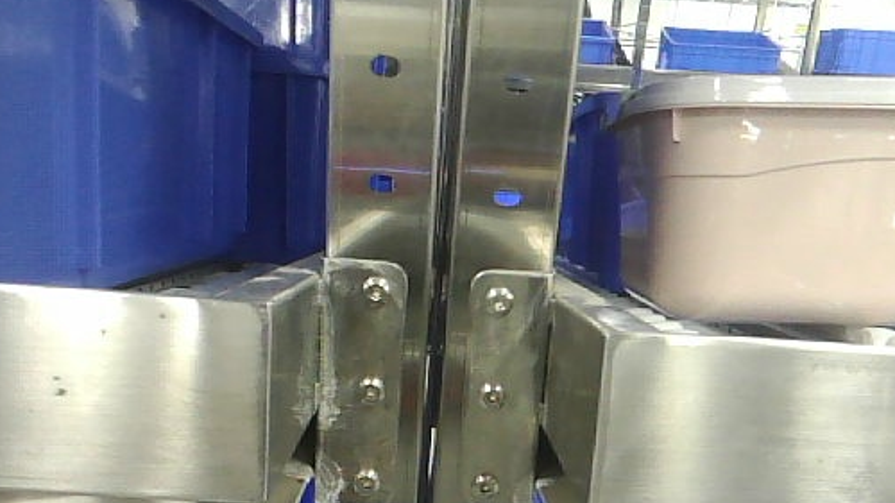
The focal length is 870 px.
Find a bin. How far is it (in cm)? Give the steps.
Position in the image: (817, 201)
Edges: (812, 323), (815, 76)
Size in pixels = √((815 − 812)² + (323 − 76)²) = 247 px
Actual size ≈ 14.7 cm
Depth = focal length × actual size / size in pixels = 870 × 14.7 / 247 = 51.8 cm
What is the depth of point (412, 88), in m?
0.381
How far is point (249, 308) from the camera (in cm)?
26.4
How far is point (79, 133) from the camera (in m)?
0.391
